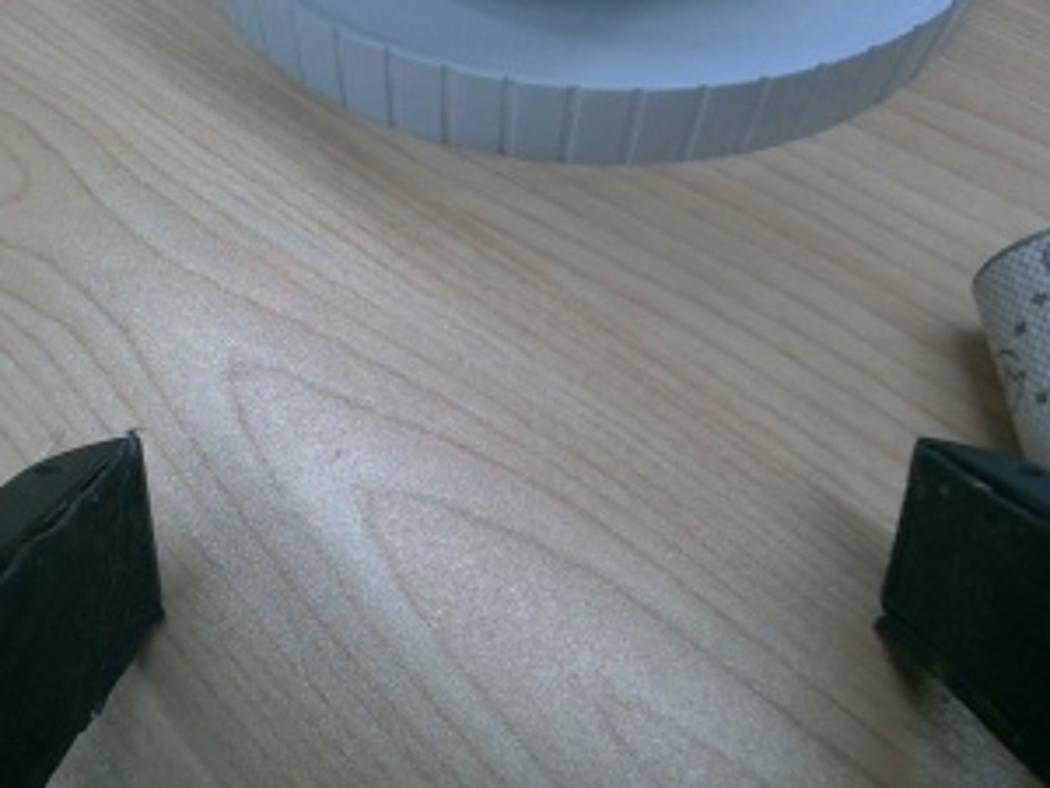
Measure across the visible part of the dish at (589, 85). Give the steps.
Actual size ≈ 10.6 cm
Opposite edges: (302, 80), (904, 80)
Apparent size = 904 − 302 = 602 px
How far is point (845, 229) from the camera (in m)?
0.122
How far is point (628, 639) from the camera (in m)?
0.093
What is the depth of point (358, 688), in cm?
9.0
